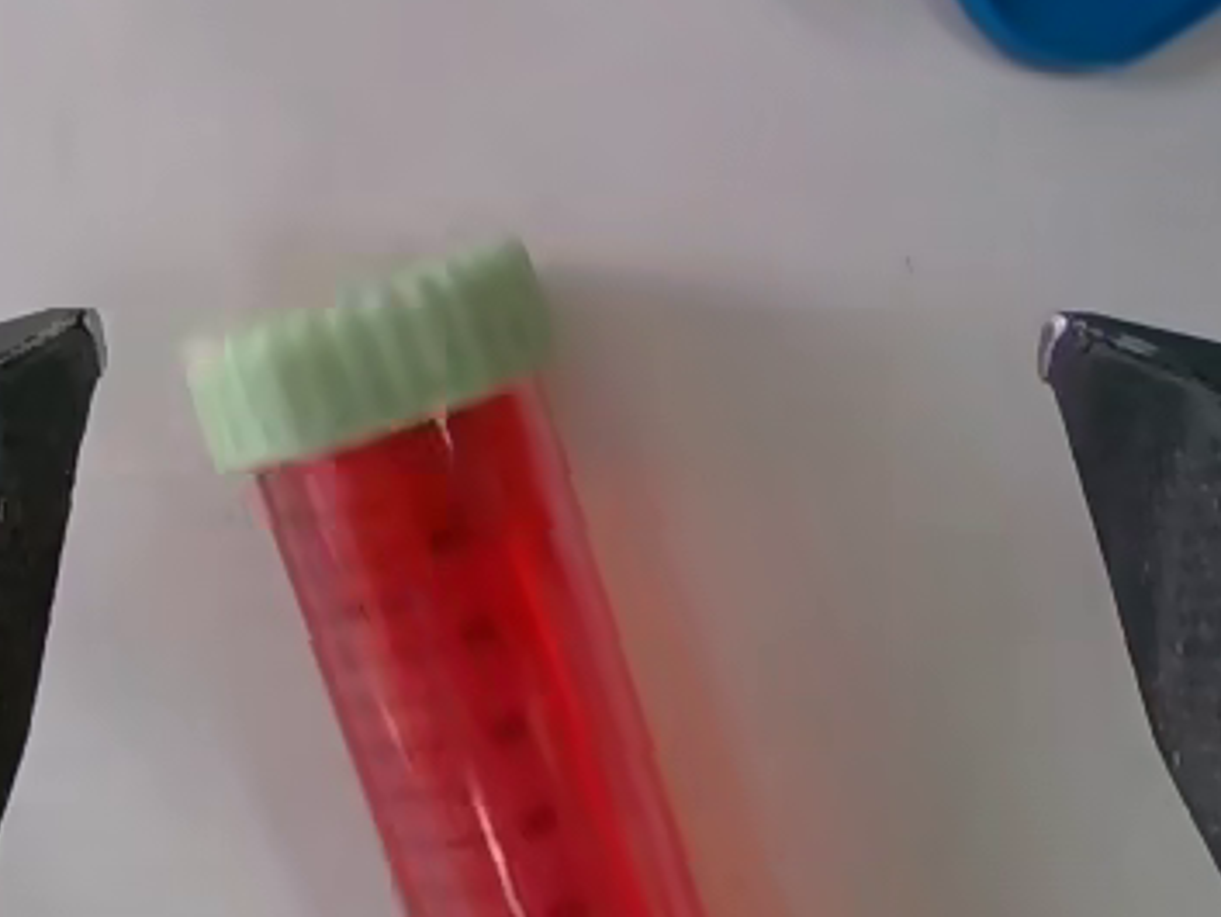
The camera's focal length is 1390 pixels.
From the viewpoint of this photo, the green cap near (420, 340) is 125 mm away.
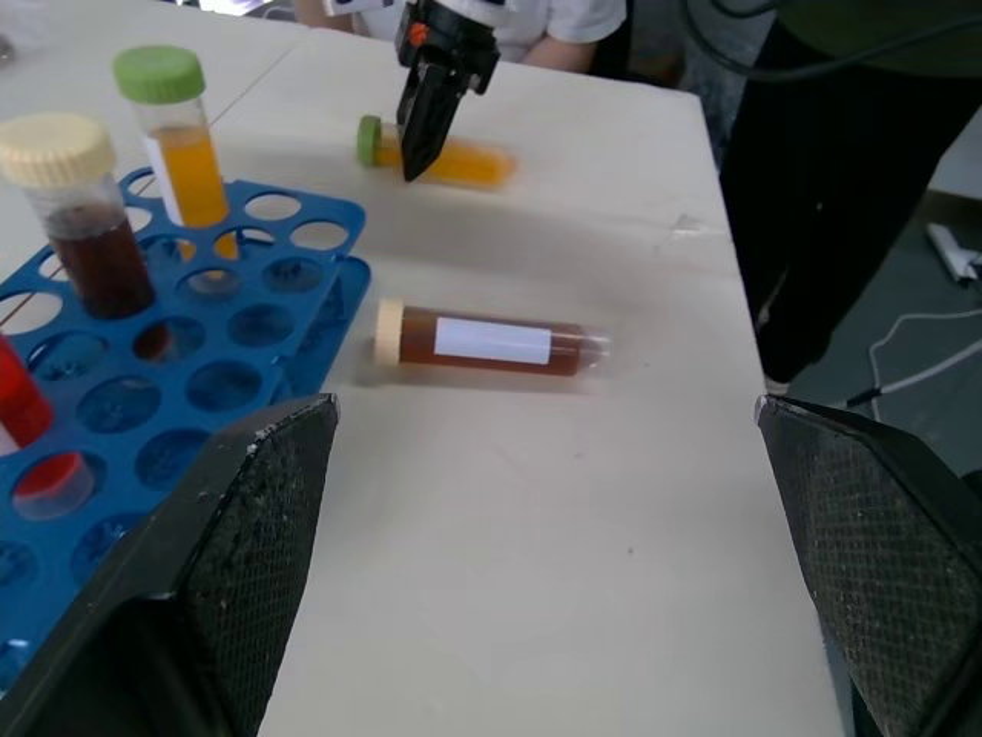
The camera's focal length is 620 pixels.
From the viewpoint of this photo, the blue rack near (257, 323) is 268 mm away.
